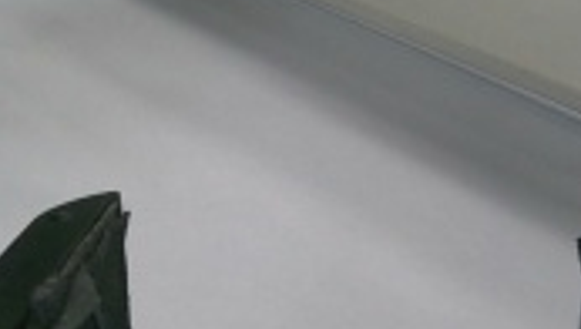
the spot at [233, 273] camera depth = 259 mm.
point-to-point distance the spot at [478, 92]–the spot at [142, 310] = 154 mm.
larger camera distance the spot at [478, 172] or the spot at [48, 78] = The spot at [48, 78].
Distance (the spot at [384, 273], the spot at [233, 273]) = 54 mm.
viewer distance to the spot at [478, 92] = 292 mm.
